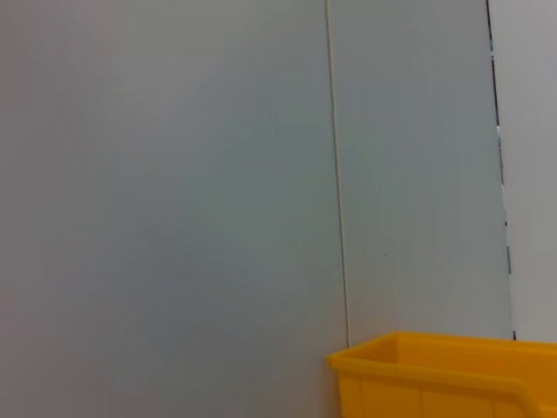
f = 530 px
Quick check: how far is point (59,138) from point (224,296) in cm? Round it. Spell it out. Eighteen centimetres
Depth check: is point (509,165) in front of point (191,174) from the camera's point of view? No
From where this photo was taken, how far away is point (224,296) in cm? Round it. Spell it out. Forty-five centimetres
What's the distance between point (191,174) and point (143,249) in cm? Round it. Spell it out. Eight centimetres
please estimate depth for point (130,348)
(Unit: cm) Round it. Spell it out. Thirty-nine centimetres
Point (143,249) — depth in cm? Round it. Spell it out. Forty centimetres
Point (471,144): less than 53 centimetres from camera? No
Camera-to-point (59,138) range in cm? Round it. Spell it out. Thirty-seven centimetres
